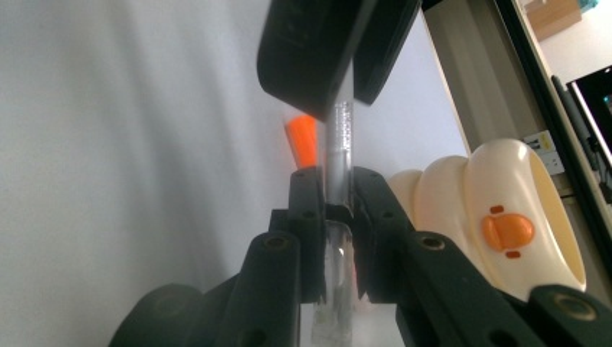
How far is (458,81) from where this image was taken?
1.492 m

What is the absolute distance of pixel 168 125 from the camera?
0.138 m

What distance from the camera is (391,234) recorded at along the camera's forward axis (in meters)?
0.075

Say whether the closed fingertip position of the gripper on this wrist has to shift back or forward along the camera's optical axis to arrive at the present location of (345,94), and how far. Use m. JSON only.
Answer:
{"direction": "back", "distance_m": 0.027}

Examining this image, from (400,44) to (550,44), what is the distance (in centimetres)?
393.6

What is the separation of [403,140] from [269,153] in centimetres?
16.5

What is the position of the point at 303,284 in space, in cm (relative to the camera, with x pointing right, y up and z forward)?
(0.0, -2.8, 8.1)

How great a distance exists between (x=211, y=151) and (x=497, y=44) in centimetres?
162.9

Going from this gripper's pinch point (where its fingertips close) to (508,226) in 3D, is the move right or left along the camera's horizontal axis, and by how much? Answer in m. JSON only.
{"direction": "right", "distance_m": 0.090}

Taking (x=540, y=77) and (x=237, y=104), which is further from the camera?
(x=540, y=77)

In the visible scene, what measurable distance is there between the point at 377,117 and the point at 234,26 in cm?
14.2

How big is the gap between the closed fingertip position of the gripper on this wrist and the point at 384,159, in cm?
15.8

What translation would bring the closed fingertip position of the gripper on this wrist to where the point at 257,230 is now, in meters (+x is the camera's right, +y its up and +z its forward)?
(-0.032, -0.020, 0.041)

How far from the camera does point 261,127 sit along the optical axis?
17.6 centimetres

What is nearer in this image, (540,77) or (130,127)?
(130,127)

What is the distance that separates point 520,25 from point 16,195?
1274 mm

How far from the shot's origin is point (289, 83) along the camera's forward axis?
6.4 cm

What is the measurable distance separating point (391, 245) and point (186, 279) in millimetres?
87

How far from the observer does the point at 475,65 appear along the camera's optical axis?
144.1 centimetres

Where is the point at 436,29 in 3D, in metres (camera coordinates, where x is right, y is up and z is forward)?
(0.663, 0.724, 1.564)

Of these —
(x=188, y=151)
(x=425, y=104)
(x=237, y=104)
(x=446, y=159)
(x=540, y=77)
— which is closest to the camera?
(x=188, y=151)

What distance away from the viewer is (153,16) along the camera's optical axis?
5.87 inches

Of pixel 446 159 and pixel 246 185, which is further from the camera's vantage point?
pixel 446 159

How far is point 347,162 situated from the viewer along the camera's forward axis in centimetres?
8.9

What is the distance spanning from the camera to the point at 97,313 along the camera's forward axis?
0.102m

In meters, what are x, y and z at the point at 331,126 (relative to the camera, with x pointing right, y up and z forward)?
(0.007, 0.013, 0.085)

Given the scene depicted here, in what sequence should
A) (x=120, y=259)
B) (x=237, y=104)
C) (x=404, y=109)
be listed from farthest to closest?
1. (x=404, y=109)
2. (x=237, y=104)
3. (x=120, y=259)
